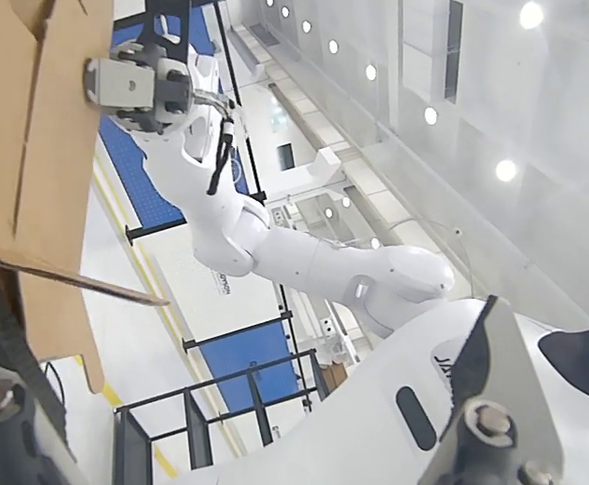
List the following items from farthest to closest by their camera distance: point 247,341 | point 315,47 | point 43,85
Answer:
point 315,47 > point 247,341 > point 43,85

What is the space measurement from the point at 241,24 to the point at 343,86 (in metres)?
1.817

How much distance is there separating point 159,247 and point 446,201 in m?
3.436

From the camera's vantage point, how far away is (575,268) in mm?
4359

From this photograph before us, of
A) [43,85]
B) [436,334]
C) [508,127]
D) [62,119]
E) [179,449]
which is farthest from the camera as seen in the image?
[508,127]

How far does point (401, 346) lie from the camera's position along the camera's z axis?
0.506 meters

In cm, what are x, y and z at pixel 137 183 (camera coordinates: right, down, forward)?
(-120.3, -45.2, 336.5)

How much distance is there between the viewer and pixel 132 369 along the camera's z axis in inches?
101.91

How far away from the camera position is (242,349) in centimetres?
416.2

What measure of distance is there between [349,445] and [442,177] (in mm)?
5344

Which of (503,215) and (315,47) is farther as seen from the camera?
(315,47)

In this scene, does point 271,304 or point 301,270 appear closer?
point 301,270

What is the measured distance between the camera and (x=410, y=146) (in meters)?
5.849

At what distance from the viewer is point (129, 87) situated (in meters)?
0.223

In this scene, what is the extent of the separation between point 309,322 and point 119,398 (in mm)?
2712

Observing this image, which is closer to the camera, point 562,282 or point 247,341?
point 247,341

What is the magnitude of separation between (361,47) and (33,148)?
6598 millimetres

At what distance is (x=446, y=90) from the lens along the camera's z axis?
5111 millimetres

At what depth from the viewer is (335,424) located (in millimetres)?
502

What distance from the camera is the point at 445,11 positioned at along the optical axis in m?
4.767

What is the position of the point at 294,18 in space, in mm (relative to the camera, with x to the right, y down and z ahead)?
(1, -3443, 7068)

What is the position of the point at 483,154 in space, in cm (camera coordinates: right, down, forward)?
(196.8, -91.0, 489.1)

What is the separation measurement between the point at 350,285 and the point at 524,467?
1.874ft
